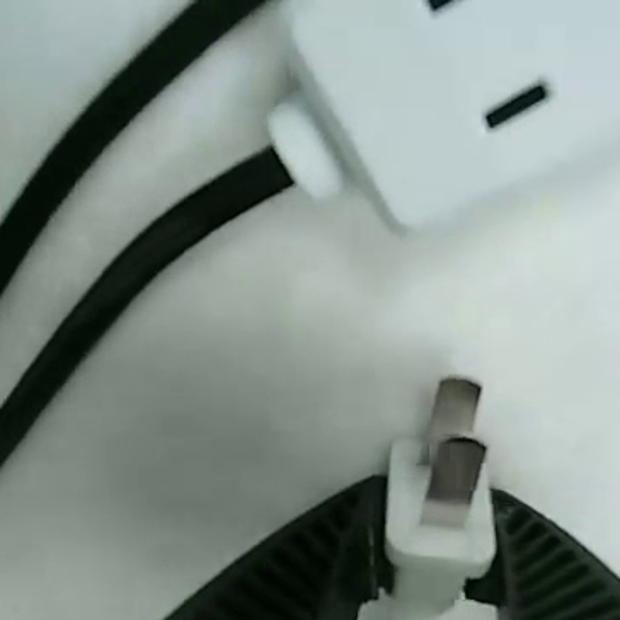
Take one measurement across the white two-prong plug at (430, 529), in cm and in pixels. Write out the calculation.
Real size ≈ 1.6 cm
Endpoints: (385, 528), (492, 532)
Size in the image = √((492 - 385)² + (532 - 528)²) = 107 px
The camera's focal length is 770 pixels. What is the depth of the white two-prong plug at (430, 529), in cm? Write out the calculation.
Depth = focal length · real size / size in the image = 770 · 1.6 / 107 = 11.5 cm
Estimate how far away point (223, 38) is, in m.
0.096
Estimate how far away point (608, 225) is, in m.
0.106
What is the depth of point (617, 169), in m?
0.103
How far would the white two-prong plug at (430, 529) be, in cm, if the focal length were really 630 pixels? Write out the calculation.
Depth = focal length · real size / size in the image = 630 · 1.6 / 107 = 9.4 cm
